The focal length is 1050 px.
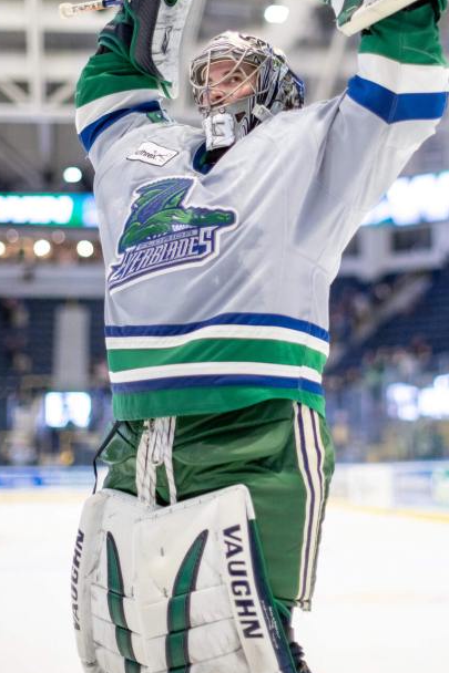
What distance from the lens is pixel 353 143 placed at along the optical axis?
143cm

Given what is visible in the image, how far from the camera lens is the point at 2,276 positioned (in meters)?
20.3

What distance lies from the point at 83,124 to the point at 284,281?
22.7 inches

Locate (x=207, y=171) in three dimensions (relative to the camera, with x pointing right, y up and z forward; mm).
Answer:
(-25, 248, 1569)

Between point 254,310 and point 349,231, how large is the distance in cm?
22

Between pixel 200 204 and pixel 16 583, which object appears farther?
pixel 16 583

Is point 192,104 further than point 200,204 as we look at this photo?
Yes

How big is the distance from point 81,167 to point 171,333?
17.4 metres

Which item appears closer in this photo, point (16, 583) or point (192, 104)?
point (16, 583)

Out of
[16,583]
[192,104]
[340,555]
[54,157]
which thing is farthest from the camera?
[54,157]

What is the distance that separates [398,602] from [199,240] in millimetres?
3024

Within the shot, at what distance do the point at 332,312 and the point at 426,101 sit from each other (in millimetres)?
17991

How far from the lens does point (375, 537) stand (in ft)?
24.9

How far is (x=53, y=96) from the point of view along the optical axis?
43.0 feet

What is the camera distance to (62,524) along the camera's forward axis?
8818mm

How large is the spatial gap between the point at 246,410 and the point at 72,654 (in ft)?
6.15

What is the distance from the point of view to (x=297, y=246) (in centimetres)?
145

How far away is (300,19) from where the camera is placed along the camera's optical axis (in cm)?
1176

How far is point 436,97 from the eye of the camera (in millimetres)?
1421

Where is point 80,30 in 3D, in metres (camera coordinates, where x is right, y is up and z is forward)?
(-1.68, 3.56, 12.21)

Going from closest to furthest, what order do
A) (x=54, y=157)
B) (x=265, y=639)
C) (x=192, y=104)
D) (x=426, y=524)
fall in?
(x=265, y=639), (x=426, y=524), (x=192, y=104), (x=54, y=157)

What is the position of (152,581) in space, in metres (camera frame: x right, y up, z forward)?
(-0.09, -0.31, 1.34)

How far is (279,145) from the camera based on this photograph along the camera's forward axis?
147cm
